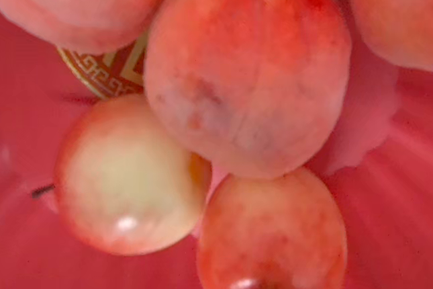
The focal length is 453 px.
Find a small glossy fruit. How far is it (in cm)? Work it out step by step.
Location: (271, 244)
Opposite edges: (196, 246), (347, 240)
Size in pixels = √((347 - 196)² + (246 - 240)²) = 151 px
True size ≈ 3.4 cm
Depth = focal length · true size / size in pixels = 453 · 3.4 / 151 = 10.2 cm
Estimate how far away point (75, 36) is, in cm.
8.5
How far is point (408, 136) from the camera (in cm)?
11.9
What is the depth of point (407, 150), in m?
0.12
